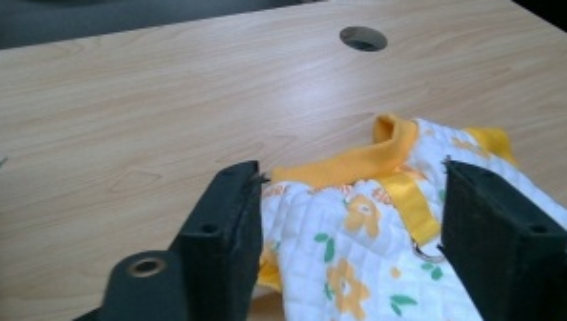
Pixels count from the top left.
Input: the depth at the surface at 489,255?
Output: Roughly 3.0 inches
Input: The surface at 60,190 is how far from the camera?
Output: Roughly 10.2 inches
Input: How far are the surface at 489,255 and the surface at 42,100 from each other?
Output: Roughly 12.9 inches
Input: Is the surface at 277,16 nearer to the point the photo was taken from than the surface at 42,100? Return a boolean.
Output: False
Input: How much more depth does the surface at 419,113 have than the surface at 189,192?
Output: Roughly 2.9 inches
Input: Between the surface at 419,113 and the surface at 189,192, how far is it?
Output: Roughly 7.7 inches
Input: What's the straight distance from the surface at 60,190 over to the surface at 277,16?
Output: Roughly 10.7 inches
